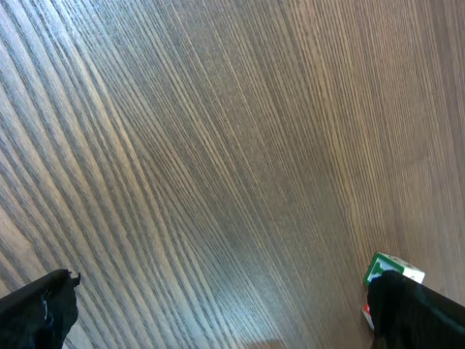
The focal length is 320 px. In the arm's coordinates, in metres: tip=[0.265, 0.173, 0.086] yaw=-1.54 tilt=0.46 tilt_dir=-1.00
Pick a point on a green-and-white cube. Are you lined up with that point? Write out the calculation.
Green-and-white cube: pixel (385, 262)
Going straight down, the gripper lands at: (160, 196)
Offset right in the image: about 0.186 m
Offset up in the image: about -0.077 m
Image right, in the arm's axes = (cos(yaw), sin(yaw)) = (cos(-1.54), sin(-1.54)) = (0.031, -1.000)
Image up, in the arm's axes = (-sin(yaw), cos(yaw)) = (1.000, 0.031)
Move = offset right * image right + offset up * image up = 0.186 * (0.031, -1.000) + (-0.077) * (1.000, 0.031) = (-0.071, -0.188) m
Target = tip + move = (0.265, 0.173) + (-0.071, -0.188) = (0.194, -0.015) m
Distance to move = sqrt((-0.071)^2 + (-0.188)^2) = 0.201 m
Lined up (within 0.02 m)? 0.201 >= 0.02, so no
